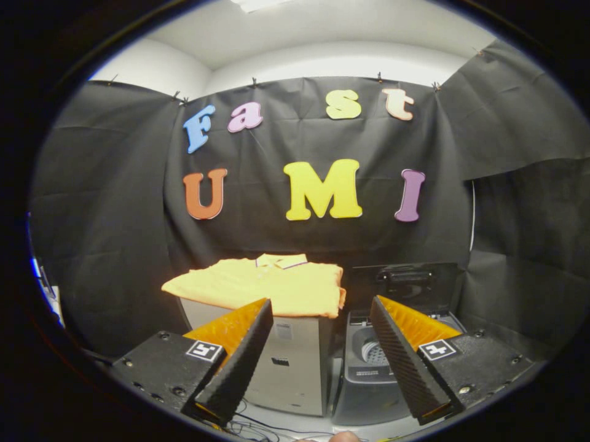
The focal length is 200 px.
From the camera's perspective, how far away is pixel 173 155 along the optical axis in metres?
1.031

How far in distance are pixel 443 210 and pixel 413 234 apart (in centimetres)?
22.3

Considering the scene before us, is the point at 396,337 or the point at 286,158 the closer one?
the point at 396,337

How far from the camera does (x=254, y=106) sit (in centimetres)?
96.0

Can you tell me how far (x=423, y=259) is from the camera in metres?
0.866

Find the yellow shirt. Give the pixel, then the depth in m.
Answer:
(260,285), 0.421 m

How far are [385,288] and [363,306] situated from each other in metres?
0.097

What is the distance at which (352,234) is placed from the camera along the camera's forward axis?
35.84 inches

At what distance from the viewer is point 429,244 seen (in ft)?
2.782

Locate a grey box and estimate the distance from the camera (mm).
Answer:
(288,362), 328 mm

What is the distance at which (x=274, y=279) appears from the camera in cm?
46.2

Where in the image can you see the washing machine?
(370, 368)

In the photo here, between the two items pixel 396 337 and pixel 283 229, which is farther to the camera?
pixel 283 229

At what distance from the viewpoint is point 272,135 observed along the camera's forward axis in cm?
94.1

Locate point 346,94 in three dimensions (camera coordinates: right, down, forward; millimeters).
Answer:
(253, -830, 868)

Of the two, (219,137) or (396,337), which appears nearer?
(396,337)

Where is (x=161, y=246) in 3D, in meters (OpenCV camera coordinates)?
(-0.785, 0.161, 0.947)

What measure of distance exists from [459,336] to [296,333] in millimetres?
325

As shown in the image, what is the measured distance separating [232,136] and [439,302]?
1.310 metres

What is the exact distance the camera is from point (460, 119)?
61.5 cm
